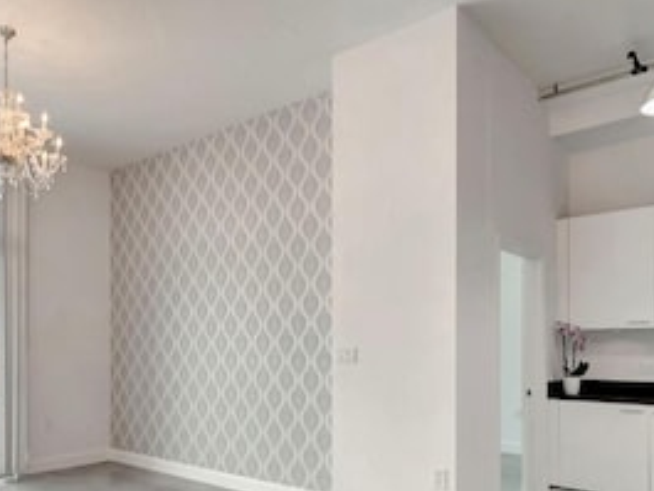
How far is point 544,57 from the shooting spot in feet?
15.3

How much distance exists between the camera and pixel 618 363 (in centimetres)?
527

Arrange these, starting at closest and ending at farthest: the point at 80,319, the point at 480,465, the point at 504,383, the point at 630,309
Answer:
the point at 480,465, the point at 630,309, the point at 80,319, the point at 504,383

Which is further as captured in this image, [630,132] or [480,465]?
[630,132]

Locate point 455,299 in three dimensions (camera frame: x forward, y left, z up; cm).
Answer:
(364, -72, -37)

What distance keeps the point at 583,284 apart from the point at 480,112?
1.95 m

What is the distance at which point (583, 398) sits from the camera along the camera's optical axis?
485 cm

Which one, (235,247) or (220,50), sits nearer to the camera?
(220,50)

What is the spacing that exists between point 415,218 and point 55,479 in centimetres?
414

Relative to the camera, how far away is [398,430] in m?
3.69

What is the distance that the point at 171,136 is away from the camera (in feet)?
18.9

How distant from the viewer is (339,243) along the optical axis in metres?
4.17

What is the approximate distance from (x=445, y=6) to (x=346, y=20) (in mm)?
576

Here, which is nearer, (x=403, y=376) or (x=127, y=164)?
(x=403, y=376)

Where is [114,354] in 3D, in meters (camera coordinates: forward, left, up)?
(6.32, 2.46, -1.27)

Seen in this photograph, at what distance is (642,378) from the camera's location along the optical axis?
16.9 ft

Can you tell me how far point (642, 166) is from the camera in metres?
5.47

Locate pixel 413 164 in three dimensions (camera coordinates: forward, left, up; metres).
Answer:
(3.93, -0.48, 0.45)

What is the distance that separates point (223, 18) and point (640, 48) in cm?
277

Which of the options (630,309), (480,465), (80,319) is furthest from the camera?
(80,319)

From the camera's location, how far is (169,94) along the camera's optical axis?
4.83m

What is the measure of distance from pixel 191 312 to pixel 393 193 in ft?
8.61

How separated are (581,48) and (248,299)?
10.0 ft
